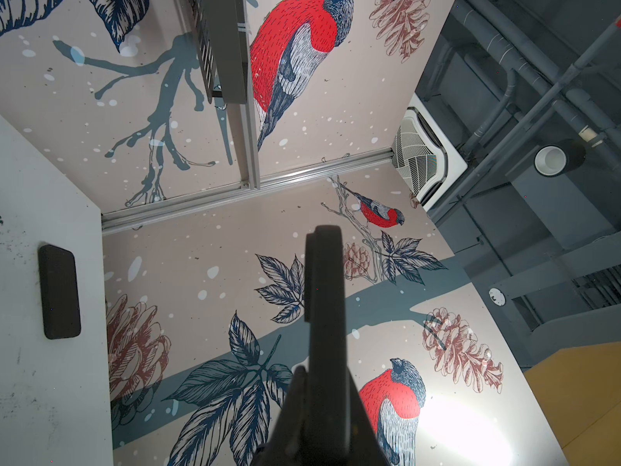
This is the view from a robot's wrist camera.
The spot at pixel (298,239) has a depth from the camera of 79.9 cm.
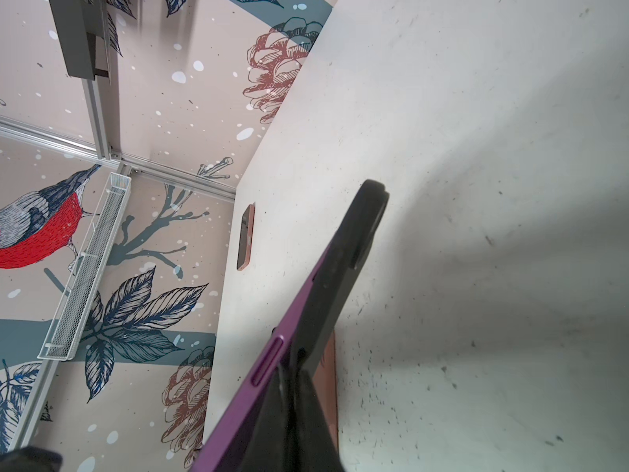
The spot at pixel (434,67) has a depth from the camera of 23.9 cm.
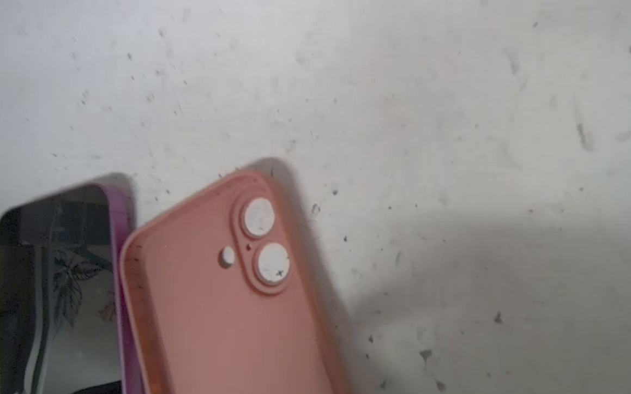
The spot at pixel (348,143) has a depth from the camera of 13.5 cm.
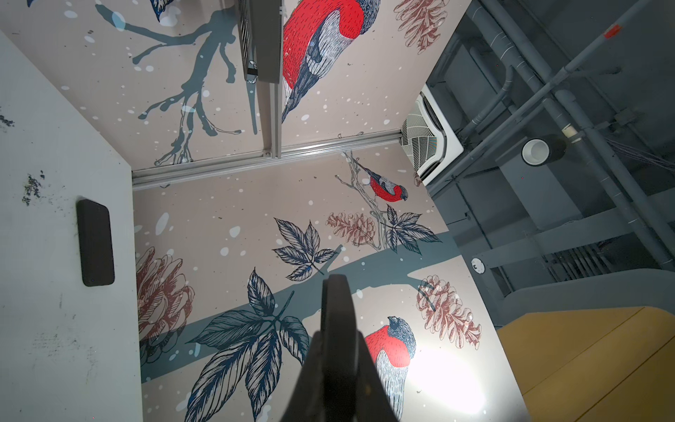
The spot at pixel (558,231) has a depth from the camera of 168.5 cm.
